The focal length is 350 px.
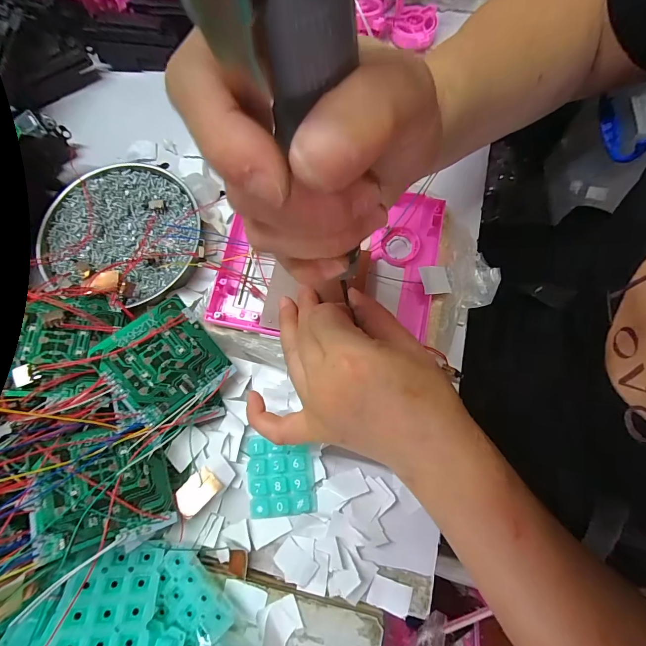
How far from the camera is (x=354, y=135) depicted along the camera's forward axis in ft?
0.292

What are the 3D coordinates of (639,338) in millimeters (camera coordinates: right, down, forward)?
(175, 8, 193)

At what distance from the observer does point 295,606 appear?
0.766 ft

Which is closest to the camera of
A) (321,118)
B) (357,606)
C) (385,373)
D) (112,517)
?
(321,118)

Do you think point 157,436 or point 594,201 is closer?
point 157,436

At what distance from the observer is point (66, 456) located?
0.217m

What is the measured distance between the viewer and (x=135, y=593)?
0.216 m

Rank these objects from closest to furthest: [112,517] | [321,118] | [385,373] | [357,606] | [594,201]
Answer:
[321,118], [385,373], [112,517], [357,606], [594,201]

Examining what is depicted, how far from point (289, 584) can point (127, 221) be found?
32.4cm

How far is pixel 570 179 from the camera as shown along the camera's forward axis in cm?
68.0

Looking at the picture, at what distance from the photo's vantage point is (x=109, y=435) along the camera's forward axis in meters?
0.233

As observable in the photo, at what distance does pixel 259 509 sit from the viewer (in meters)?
0.251

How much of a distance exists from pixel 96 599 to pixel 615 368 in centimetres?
33.9

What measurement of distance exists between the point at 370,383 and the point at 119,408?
0.176 meters

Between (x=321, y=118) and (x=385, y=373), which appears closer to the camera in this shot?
(x=321, y=118)

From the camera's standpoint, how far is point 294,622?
0.231m

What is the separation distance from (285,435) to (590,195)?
0.723m

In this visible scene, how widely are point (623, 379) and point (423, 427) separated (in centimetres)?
12.3

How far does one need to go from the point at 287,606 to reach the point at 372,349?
0.621ft

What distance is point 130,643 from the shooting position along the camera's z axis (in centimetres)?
20.3

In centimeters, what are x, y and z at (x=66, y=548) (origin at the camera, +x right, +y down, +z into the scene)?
(-14.5, 12.7, 19.7)

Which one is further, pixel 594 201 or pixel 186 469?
pixel 594 201

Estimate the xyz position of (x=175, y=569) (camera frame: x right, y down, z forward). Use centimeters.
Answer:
(-9.7, 16.2, 22.9)
